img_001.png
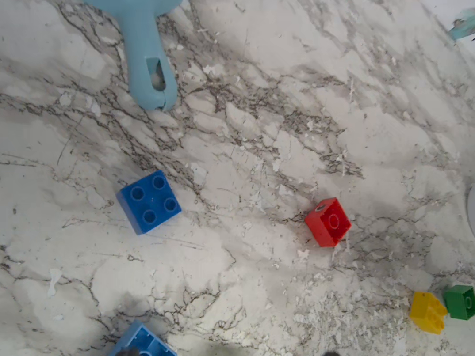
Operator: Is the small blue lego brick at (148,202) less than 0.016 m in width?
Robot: No.
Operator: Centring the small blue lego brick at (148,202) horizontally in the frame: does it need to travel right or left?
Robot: Right.
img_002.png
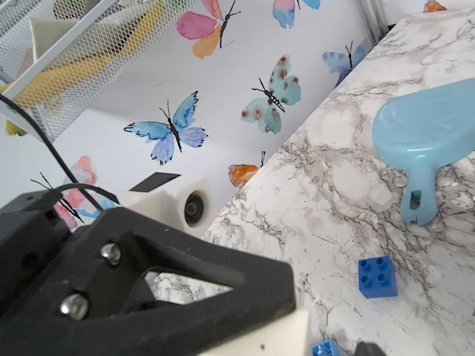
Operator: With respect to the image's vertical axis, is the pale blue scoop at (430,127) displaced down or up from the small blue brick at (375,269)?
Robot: Up.
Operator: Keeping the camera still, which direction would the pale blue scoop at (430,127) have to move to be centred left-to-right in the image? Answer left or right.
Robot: Left.
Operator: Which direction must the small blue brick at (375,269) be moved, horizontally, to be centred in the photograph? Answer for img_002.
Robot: Left.
